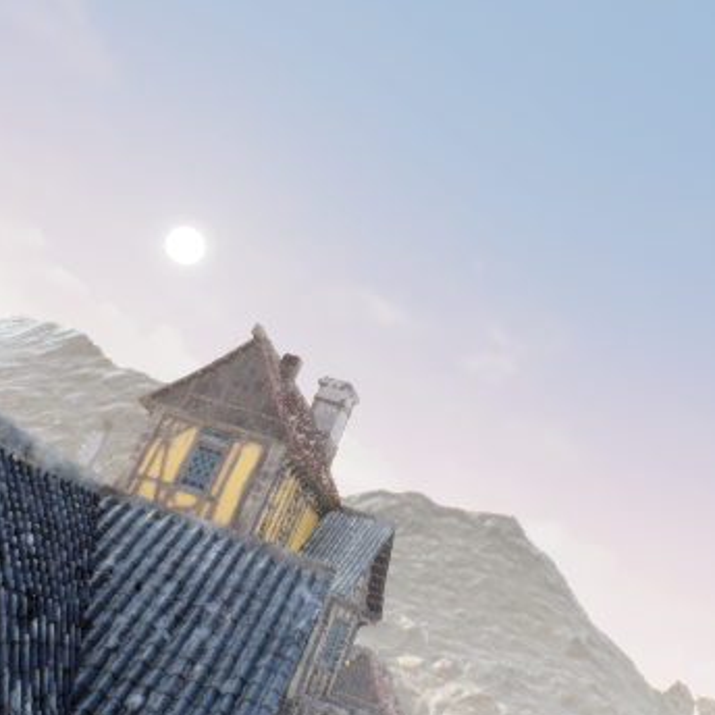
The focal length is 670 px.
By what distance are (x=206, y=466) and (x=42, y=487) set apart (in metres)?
12.1

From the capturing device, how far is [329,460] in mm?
26659

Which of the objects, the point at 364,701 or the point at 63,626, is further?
the point at 364,701

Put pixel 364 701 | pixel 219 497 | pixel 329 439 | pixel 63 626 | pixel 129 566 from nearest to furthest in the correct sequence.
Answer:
pixel 63 626, pixel 129 566, pixel 219 497, pixel 329 439, pixel 364 701

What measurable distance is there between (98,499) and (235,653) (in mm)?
2762

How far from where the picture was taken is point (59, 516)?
7.14 m

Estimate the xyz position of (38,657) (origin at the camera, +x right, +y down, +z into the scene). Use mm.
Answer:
(-2589, 2530, 5914)

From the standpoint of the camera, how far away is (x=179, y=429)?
19592mm

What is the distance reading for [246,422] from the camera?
1946 cm

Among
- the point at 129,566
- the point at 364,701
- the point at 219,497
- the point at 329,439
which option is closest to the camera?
the point at 129,566

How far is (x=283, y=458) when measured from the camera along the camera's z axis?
18844 mm

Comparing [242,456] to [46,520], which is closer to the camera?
[46,520]

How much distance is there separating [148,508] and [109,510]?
1.43 ft

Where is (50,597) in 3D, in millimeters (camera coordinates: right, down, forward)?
(-2717, 2217, 6456)

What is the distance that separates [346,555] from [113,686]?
15949mm

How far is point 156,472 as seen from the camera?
62.6 feet

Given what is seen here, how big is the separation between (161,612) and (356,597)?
17034mm

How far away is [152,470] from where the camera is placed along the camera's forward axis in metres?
19.1

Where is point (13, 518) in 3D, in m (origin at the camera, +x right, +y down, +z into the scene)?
(-2.90, 1.43, 6.19)

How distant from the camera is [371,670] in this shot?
3398cm

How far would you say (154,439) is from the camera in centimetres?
1954

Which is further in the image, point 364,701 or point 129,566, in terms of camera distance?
point 364,701

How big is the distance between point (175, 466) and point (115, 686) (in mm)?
12740
